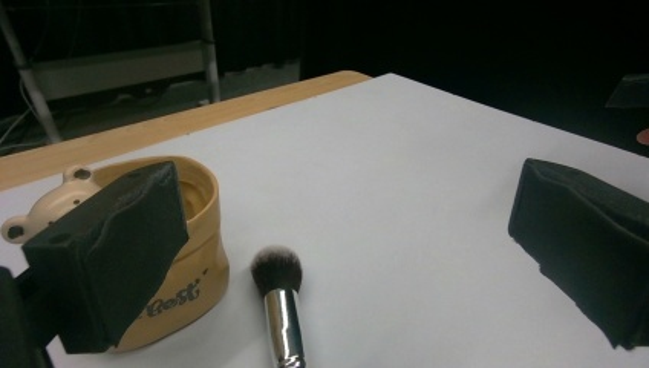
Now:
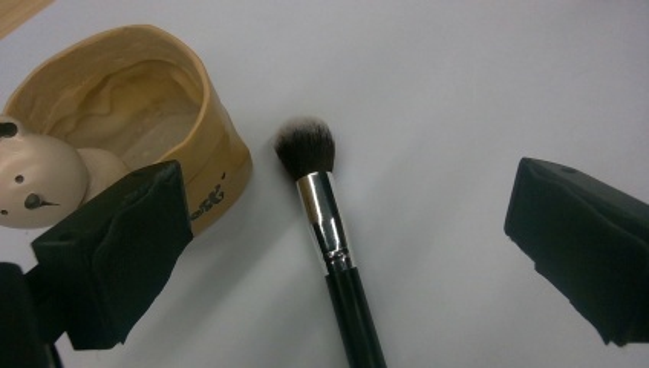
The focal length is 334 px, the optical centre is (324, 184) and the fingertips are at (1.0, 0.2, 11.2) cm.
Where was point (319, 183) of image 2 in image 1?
[285, 299]
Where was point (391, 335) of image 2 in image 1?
out of view
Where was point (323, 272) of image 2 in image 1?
out of view
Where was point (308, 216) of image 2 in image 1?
[270, 328]
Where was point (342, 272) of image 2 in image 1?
out of view
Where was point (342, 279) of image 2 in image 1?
out of view
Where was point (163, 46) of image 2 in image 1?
[190, 171]
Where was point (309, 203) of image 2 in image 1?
[274, 314]
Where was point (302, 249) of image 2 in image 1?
[259, 364]
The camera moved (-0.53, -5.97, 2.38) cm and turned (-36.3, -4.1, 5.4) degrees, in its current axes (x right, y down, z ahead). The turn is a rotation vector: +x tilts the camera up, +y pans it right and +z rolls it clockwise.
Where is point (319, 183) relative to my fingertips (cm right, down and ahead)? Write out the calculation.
Match in image 1: (285, 299)
Lens distortion: small
Without the rotation = (285, 299) rotated by (36.3, 4.1, -5.4) degrees = (311, 82)
Parallax in y = 82 - 183 = -101 px
Pixels from centre = 82 - 184 = -102 px
Depth = (focal length * move down - pixels from centre * move ahead) / parallax = (334 * (-5.97) - (-102) * 2.38) / (-101) = (-1993.98 - (-242.76)) / (-101) = -1751.22 / (-101) = 17.3 cm
Right of the camera = (x - centre x) * depth / focal length = (319 - 324) * 17.3 / 334 = -0.3 cm
Down from the camera = (y - centre y) * depth / focal length = (183 - 184) * 17.3 / 334 = -0.1 cm
Offset = (right, down, depth) - fingertips = (-0.3, -0.1, 17.3) - (1.0, 0.2, 11.2) = (-1.3, -0.3, 6.1) cm
Is that point where the fingertips would close? no
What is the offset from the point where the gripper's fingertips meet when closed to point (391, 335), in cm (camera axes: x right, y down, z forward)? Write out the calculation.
Match in image 1: out of view, so can't triangulate
Depth by eye ≈ 16.5 cm
Right of the camera = (x - centre x) * depth / focal length = (391 - 324) * 16.5 / 334 = 3.3 cm
Down from the camera = (y - centre y) * depth / focal length = (335 - 184) * 16.5 / 334 = 7.5 cm
Offset = (right, down, depth) - fingertips = (3.3, 7.5, 16.5) - (1.0, 0.2, 11.2) = (2.3, 7.3, 5.3) cm
Is that point where the fingertips would close? no
